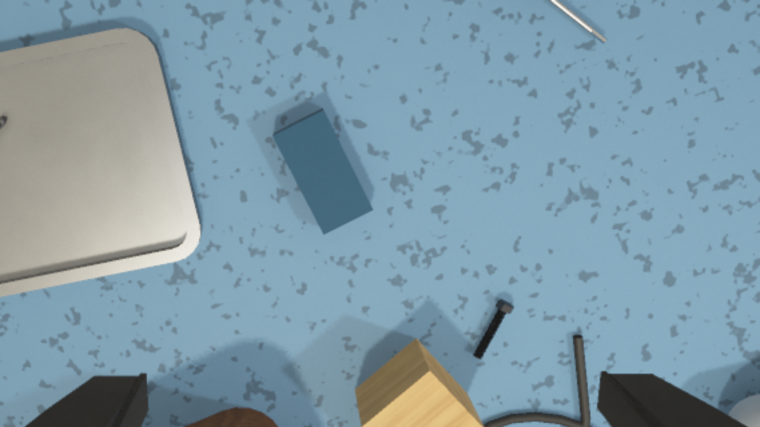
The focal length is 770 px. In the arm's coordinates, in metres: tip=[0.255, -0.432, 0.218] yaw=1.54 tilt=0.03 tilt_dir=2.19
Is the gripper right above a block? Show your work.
Block: at (322, 171)
Going straight down, the gripper lands at: (320, 155)
Error right in the image ~ 0.001 m
Error up in the image ~ -0.009 m
Image right, in the arm's axes = (cos(yaw), sin(yaw)) = (cos(1.54), sin(1.54)) = (0.031, 1.000)
Image up, in the arm's axes = (-sin(yaw), cos(yaw)) = (-1.000, 0.031)
Move = error right * image right + error up * image up = 0.001 * (0.031, 1.000) + (-0.009) * (-1.000, 0.031) = (0.009, 0.001) m
New position = tip + move = (0.255, -0.432) + (0.009, 0.001) = (0.264, -0.431) m
Length of the move = sqrt(0.009**2 + 0.001**2) = 0.009 m
Lined up (within 0.02 m)? 0.009 < 0.02, so yes
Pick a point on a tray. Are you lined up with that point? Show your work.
Tray: at (44, 171)
Going straight down, the gripper lands at: (320, 155)
Error right in the image ~ -0.150 m
Error up in the image ~ -0.012 m
Image right, in the arm's axes = (cos(yaw), sin(yaw)) = (cos(1.54), sin(1.54)) = (0.031, 1.000)
Image up, in the arm's axes = (-sin(yaw), cos(yaw)) = (-1.000, 0.031)
Move = error right * image right + error up * image up = -0.150 * (0.031, 1.000) + (-0.012) * (-1.000, 0.031) = (0.007, -0.150) m
New position = tip + move = (0.255, -0.432) + (0.007, -0.150) = (0.262, -0.582) m
Length of the move = sqrt(0.007**2 + (-0.150)**2) = 0.150 m
Lined up (within 0.02 m)? 0.150 >= 0.02, so no
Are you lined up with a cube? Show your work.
Cube: at (417, 412)
Going straight down, the gripper lands at: (320, 155)
Error right in the image ~ 0.053 m
Error up in the image ~ -0.135 m
Image right, in the arm's axes = (cos(yaw), sin(yaw)) = (cos(1.54), sin(1.54)) = (0.031, 1.000)
Image up, in the arm's axes = (-sin(yaw), cos(yaw)) = (-1.000, 0.031)
Move = error right * image right + error up * image up = 0.053 * (0.031, 1.000) + (-0.135) * (-1.000, 0.031) = (0.137, 0.049) m
New position = tip + move = (0.255, -0.432) + (0.137, 0.049) = (0.392, -0.383) m
Length of the move = sqrt(0.137**2 + 0.049**2) = 0.145 m
Lined up (within 0.02 m)? 0.145 >= 0.02, so no
